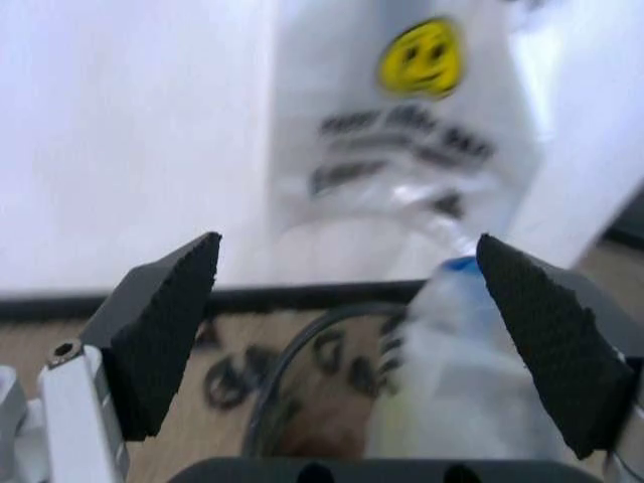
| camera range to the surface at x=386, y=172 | 17.3 in |
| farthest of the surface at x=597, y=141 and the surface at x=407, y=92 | The surface at x=597, y=141 |
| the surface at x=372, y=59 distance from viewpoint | 12.9 in |
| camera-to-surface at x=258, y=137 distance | 15.1 in |
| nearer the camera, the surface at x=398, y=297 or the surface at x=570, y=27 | The surface at x=570, y=27 |
